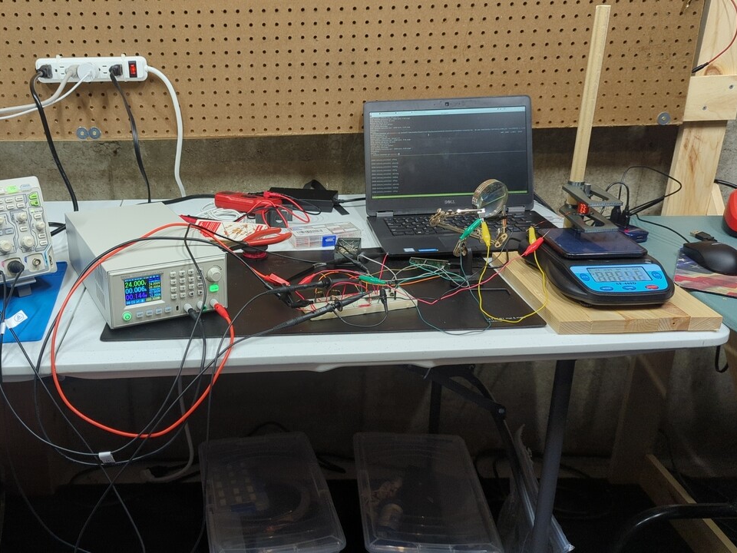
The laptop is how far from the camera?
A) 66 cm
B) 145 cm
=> B)
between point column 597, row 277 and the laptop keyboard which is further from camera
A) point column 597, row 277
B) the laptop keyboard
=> B)
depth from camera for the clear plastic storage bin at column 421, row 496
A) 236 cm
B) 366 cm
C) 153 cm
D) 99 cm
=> C)
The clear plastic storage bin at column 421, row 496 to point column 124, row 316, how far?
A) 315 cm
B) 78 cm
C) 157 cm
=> B)
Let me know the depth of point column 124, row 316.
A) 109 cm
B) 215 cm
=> A)
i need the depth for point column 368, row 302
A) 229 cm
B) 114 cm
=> B)
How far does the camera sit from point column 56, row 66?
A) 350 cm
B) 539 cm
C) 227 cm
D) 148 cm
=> D)
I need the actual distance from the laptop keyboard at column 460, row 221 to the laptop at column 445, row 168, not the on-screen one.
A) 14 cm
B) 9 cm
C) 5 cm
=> A)
